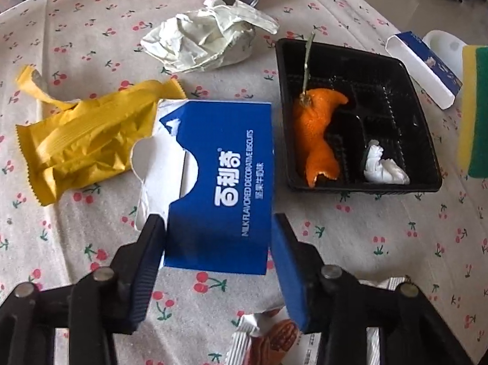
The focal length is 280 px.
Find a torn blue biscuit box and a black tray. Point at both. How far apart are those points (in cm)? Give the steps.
Torn blue biscuit box: pixel (203, 168), depth ≈ 13.2 cm
Black tray: pixel (361, 74), depth ≈ 19.6 cm
Offset across the image ≈ 14.5 cm
Depth offset = 19.6 - 13.2 = 6.4 cm
Total distance = sqrt(offset across the image^2 + depth offset^2) = sqrt(14.5^2 + 6.4^2) = 15.8 cm
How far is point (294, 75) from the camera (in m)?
0.191
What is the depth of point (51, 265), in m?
0.132
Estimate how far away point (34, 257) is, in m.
0.133
